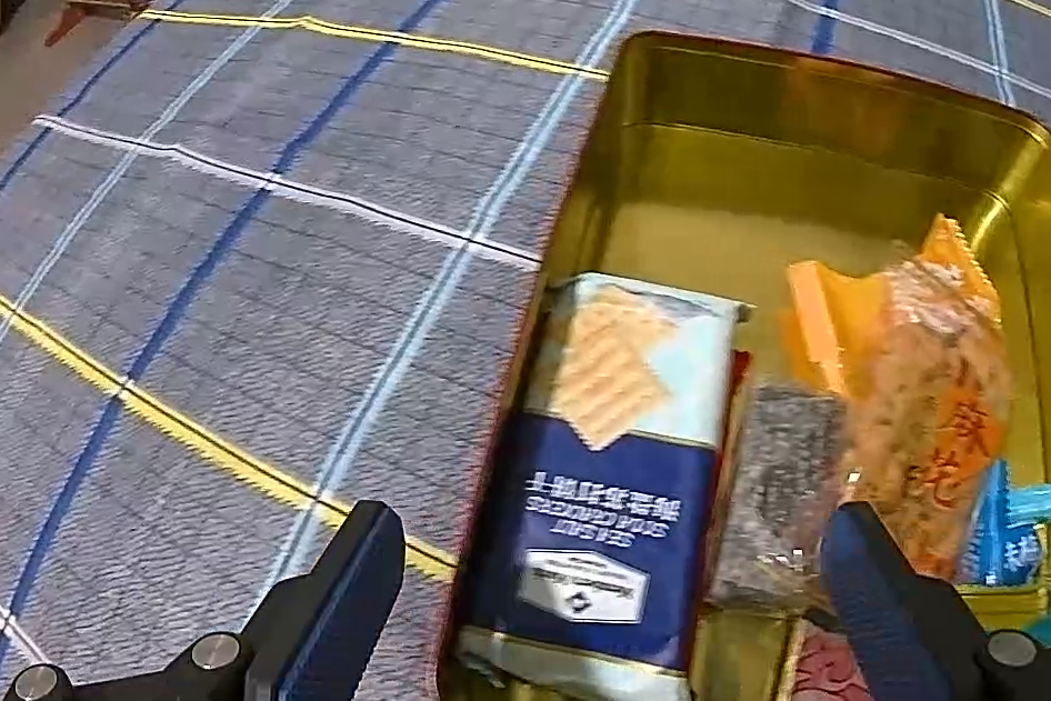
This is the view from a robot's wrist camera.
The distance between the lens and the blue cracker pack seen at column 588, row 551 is 16 centimeters.
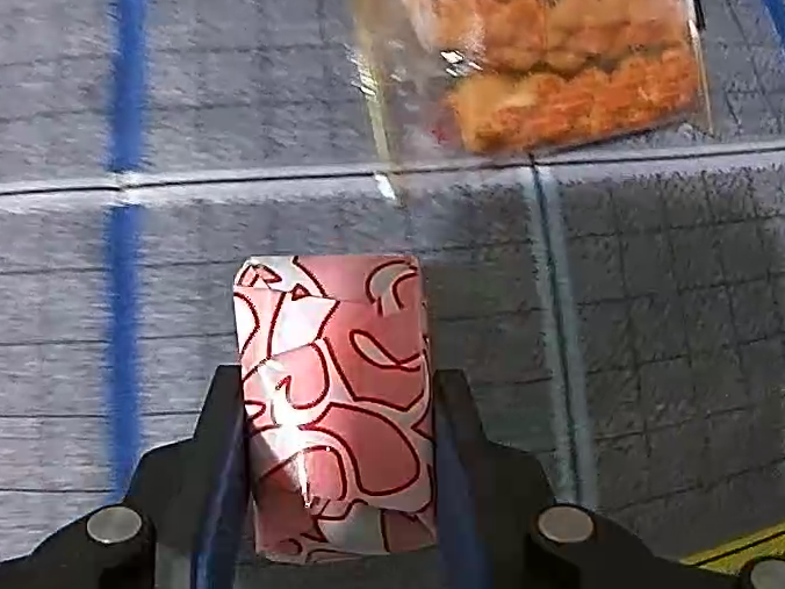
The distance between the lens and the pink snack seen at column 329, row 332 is 11 centimeters.
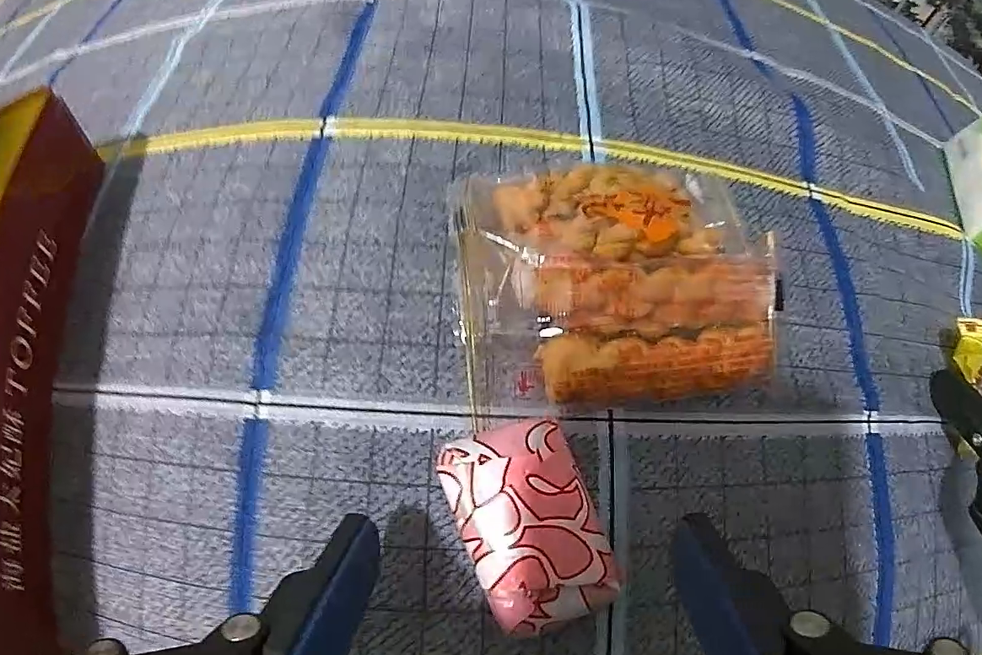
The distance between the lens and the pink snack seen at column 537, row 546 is 11 centimeters.
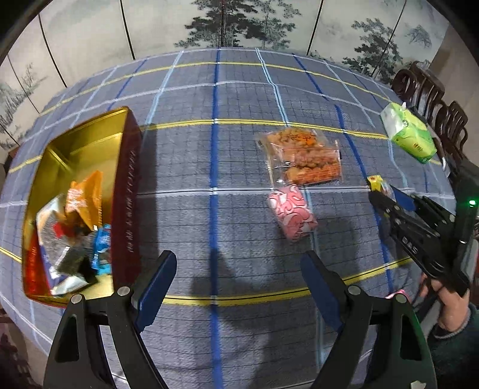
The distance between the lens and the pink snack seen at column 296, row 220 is 16 centimeters.
